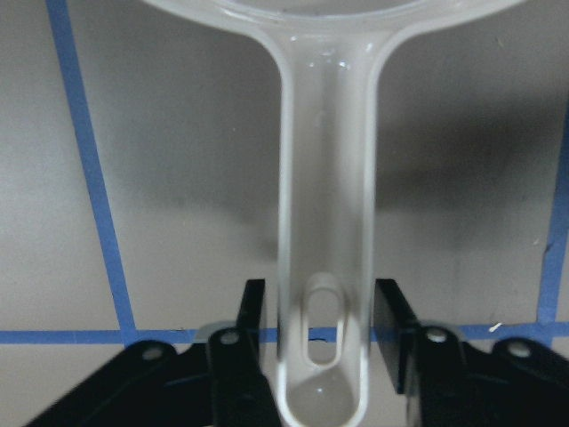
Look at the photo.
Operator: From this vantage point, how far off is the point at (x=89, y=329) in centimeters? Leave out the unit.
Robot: 25.7
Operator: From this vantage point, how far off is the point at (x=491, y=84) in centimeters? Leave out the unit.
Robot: 19.8
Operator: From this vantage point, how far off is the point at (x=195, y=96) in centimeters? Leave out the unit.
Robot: 21.0
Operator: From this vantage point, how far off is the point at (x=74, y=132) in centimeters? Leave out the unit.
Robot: 22.1
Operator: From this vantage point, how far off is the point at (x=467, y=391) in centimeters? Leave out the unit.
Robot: 8.5
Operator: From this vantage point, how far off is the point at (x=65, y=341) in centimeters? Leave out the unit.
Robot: 26.2
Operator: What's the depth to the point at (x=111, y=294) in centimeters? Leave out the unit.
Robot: 24.8
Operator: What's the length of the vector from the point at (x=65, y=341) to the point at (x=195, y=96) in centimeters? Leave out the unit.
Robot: 17.8
